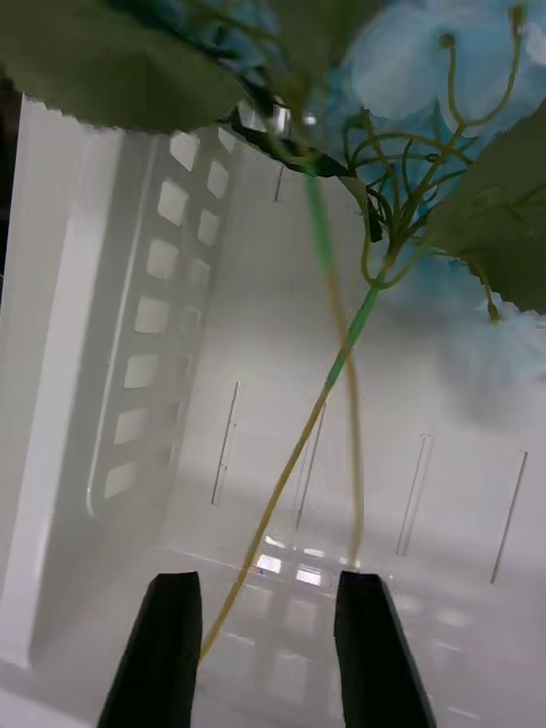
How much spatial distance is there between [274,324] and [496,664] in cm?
20.5

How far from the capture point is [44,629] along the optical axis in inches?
6.67

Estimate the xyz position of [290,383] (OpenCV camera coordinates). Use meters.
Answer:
(0.011, 0.011, 0.248)

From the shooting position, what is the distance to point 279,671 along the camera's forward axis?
18.9 centimetres

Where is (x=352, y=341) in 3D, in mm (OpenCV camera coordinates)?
(44, -12, 242)

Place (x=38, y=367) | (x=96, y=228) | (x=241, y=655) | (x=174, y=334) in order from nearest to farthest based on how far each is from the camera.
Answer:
(x=96, y=228), (x=241, y=655), (x=174, y=334), (x=38, y=367)

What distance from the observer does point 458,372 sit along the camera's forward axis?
0.767 feet

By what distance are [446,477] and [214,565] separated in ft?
0.444

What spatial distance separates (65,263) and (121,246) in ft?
0.072

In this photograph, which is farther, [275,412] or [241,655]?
[275,412]

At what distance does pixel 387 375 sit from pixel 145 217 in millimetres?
144

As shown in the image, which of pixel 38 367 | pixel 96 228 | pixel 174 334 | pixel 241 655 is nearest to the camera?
pixel 96 228

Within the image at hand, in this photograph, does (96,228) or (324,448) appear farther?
(324,448)

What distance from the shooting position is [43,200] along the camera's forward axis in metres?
0.284

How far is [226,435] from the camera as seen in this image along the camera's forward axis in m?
0.255

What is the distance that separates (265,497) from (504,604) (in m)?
0.137

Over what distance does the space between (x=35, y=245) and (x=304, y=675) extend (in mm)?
285

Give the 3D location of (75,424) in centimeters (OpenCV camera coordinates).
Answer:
(-7.3, 2.3, 16.7)

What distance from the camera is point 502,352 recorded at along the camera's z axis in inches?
9.06

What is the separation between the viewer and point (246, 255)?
0.820 ft

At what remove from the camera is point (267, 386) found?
0.250m

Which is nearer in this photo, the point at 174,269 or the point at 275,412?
the point at 174,269

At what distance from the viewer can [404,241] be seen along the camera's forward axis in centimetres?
22.9
